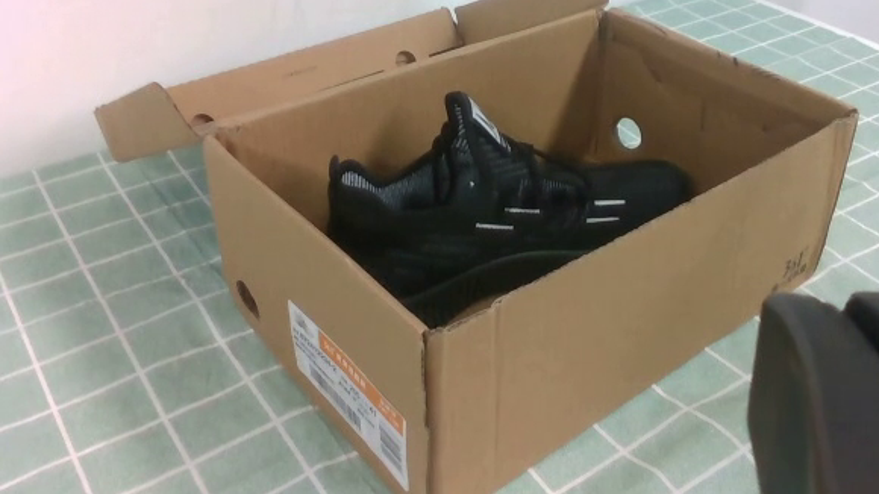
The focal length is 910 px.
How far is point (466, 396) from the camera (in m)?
0.40
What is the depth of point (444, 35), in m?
0.83
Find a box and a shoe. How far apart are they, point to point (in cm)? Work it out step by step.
Box: at (606, 308), depth ≈ 44.7 cm
Shoe: at (485, 208), depth ≈ 53.6 cm
Gap across the image ≈ 7.4 cm
Depth gap = 53.6 - 44.7 = 8.9 cm
Straight-line distance = √(gap across the image² + depth gap²) = √(7.4² + 8.9²) = 11.6 cm
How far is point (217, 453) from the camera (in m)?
0.48
